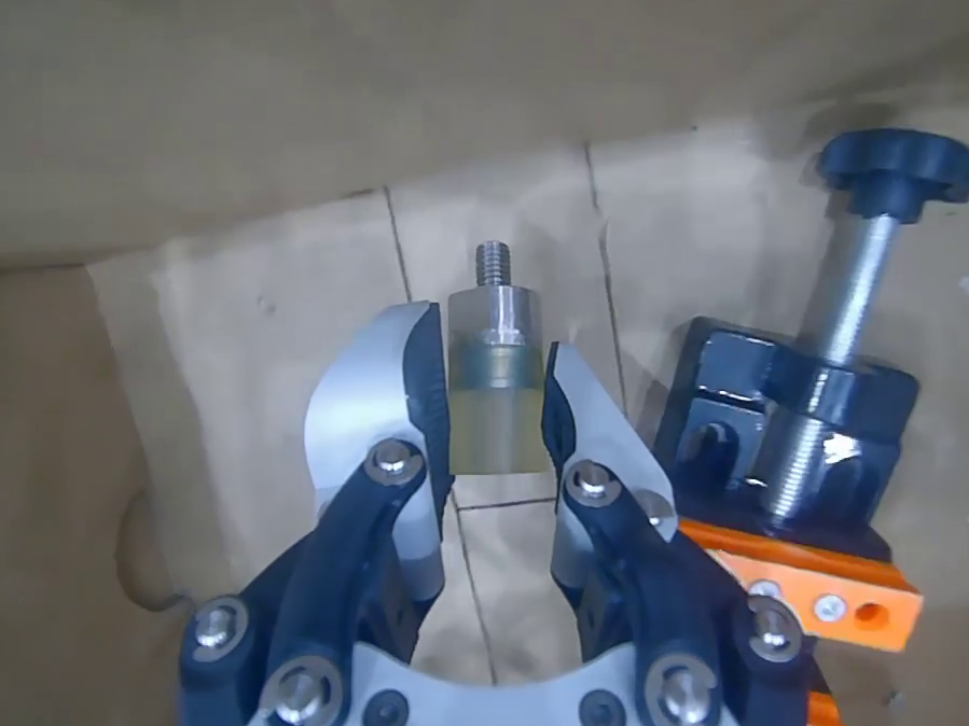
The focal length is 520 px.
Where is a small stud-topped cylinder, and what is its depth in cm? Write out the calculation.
Pixel: (495, 377)
Edges: (492, 241), (499, 473)
Size in the image = √((499 − 492)² + (473 − 241)²) = 232 px
Real size ≈ 5.6 cm
Depth = focal length × real size ÷ size in the image = 520 × 5.6 ÷ 232 = 12.6 cm
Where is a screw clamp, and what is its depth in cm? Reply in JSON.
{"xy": [791, 440], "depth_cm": 13.1}
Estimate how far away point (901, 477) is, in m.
0.15
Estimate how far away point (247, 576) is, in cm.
19.4
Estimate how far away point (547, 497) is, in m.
0.17
